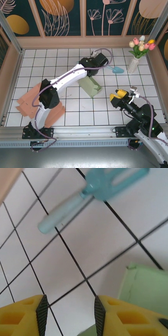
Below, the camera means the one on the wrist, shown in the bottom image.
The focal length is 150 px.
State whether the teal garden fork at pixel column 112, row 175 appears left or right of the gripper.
Confirmed: right.
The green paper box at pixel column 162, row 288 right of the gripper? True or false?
true
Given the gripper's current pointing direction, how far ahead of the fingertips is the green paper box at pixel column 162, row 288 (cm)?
7.6 cm.
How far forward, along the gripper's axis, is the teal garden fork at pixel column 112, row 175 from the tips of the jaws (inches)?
Roughly 7.2 in ahead of the tips.
